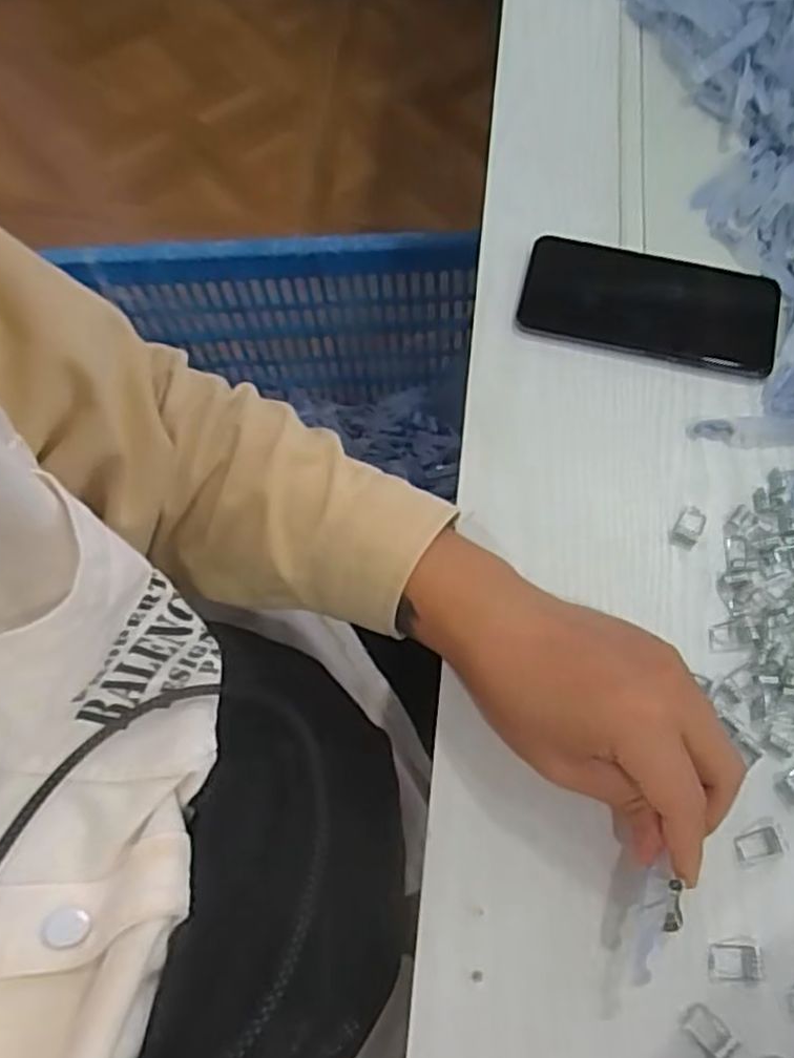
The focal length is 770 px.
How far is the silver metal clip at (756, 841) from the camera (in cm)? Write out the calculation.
Edges: (735, 852), (782, 836)
Actual size ≈ 2.4 cm
Size in pixels = √((782 - 735)² + (852 - 836)²) = 50 px
Depth = focal length · actual size / size in pixels = 770 · 2.4 / 50 = 37.0 cm
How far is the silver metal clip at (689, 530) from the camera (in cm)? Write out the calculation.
Edges: (697, 508), (678, 547)
Actual size ≈ 2.5 cm
Size in pixels = √((697 - 678)² + (547 - 508)²) = 43 px
Depth = focal length · actual size / size in pixels = 770 · 2.5 / 43 = 44.8 cm
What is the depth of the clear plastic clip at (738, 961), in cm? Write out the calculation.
Edges: (707, 962), (763, 963)
Actual size ≈ 2.5 cm
Size in pixels = √((763 - 707)² + (963 - 962)²) = 56 px
Depth = focal length · actual size / size in pixels = 770 · 2.5 / 56 = 34.4 cm
